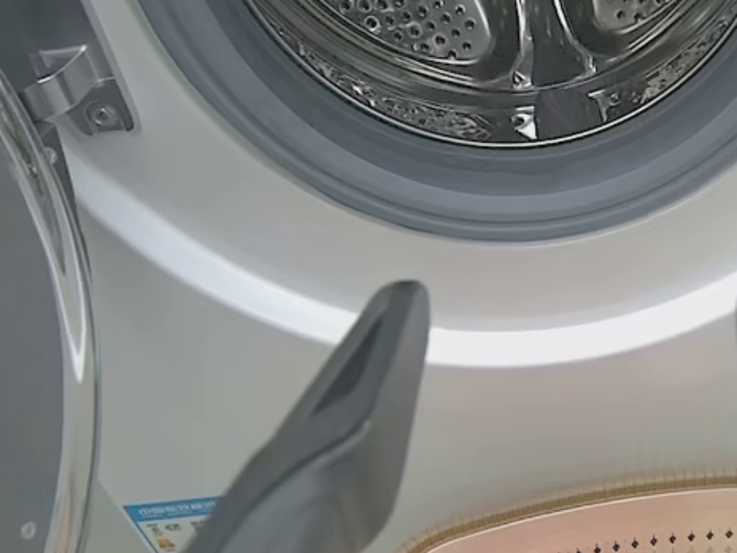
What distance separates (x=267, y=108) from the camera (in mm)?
385

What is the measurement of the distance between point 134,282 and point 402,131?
0.492 feet

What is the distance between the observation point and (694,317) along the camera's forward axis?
1.356ft

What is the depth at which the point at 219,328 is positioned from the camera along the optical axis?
17.65 inches

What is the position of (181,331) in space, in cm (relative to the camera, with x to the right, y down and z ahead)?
(-9.1, 2.7, 45.3)

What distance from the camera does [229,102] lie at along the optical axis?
382mm

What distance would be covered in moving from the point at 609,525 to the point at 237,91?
0.319m

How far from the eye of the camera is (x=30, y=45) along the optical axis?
342 millimetres

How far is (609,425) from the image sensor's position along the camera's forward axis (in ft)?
1.543

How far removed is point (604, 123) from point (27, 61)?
252mm

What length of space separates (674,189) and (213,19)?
0.230 meters

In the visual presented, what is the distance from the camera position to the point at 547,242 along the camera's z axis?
41.6 cm

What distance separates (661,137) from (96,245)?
0.278m

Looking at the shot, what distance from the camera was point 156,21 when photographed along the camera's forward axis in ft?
1.184

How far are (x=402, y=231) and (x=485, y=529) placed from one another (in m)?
0.181

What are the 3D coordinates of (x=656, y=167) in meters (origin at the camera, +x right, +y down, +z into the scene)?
(0.141, -0.051, 0.370)

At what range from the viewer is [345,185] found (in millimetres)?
407

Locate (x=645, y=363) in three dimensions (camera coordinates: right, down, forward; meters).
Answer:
(0.155, 0.053, 0.435)
